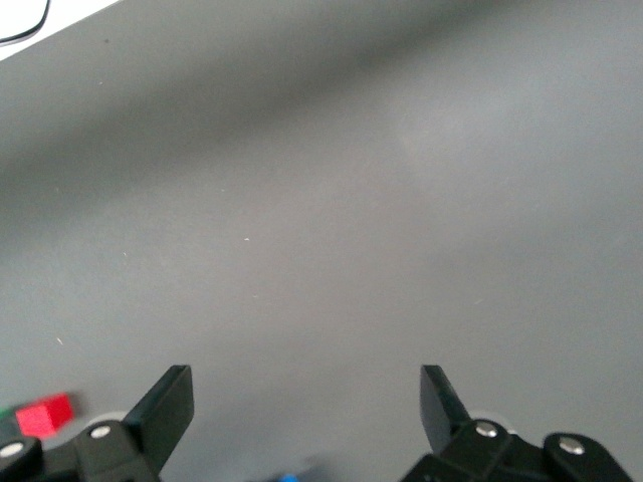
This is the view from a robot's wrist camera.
Question: how far away is the spot at pixel x=198, y=48 from the camera in this shot
Answer in inches.
Answer: Looks like 17.6 inches.

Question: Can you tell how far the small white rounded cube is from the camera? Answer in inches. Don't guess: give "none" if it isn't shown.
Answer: none

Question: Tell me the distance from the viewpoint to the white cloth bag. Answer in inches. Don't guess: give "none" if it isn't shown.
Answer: none

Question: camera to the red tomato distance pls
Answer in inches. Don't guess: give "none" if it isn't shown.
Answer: none

